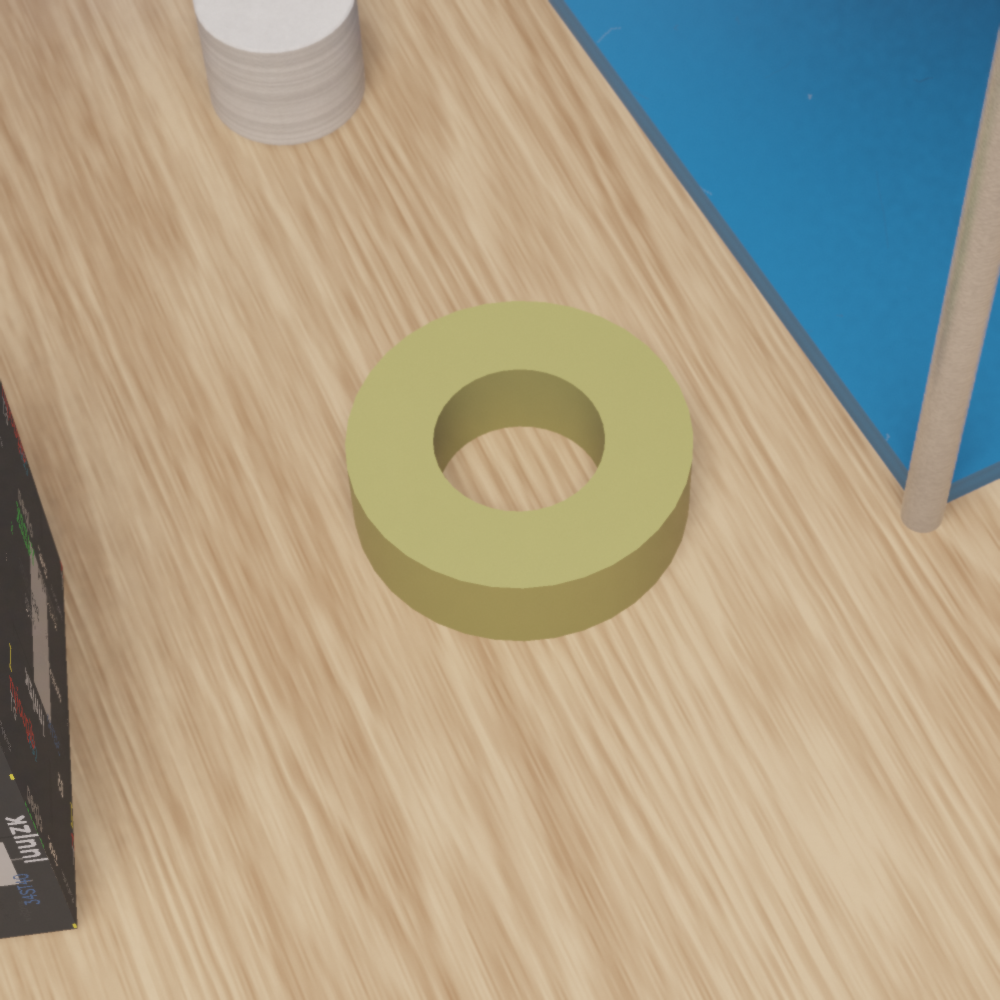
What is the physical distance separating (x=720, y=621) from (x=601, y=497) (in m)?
0.033

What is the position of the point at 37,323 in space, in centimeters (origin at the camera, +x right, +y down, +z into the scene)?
(-9.4, -3.6, 50.1)

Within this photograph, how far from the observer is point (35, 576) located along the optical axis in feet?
1.409

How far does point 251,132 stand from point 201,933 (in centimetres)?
18.0

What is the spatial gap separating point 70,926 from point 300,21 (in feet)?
0.627

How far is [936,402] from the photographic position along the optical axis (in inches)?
17.08

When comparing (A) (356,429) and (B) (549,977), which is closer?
(B) (549,977)

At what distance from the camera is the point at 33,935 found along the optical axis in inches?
16.85

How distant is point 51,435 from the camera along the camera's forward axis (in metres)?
0.486

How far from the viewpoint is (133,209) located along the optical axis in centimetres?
51.6

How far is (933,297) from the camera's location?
49.0 centimetres

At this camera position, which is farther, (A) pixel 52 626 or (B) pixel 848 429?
(B) pixel 848 429

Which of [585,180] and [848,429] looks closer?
[848,429]

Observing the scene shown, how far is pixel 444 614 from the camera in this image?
45.6cm

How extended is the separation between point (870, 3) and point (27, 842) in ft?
0.862

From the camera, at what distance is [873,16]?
53.2 cm

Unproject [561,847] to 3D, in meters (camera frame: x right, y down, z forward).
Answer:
(0.011, 0.061, 0.435)
